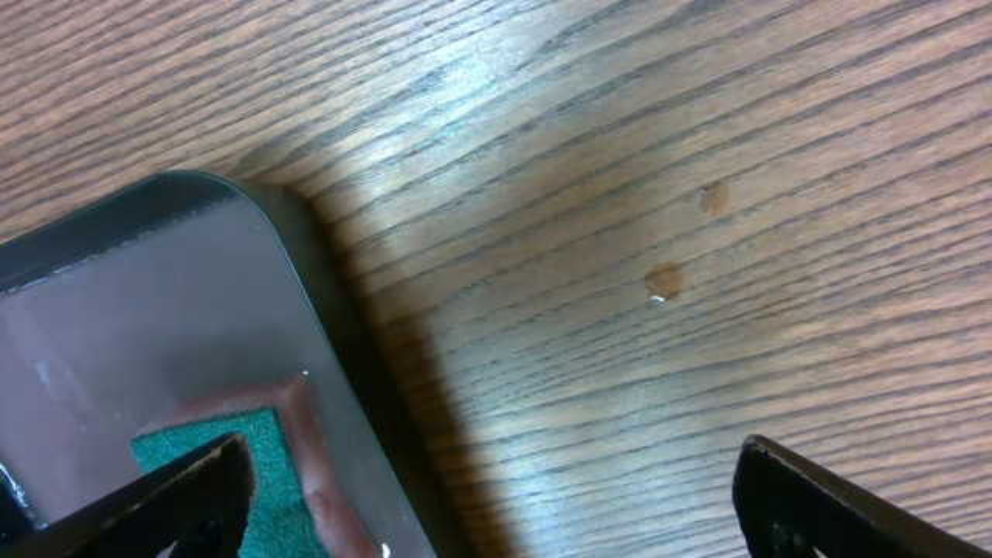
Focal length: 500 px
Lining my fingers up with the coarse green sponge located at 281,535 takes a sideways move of 73 millimetres to the left.
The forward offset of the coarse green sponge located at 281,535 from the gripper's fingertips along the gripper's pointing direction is 48 millimetres.
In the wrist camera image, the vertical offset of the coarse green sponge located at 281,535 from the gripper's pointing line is 82 millimetres down.
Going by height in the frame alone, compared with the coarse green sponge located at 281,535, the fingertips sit higher.
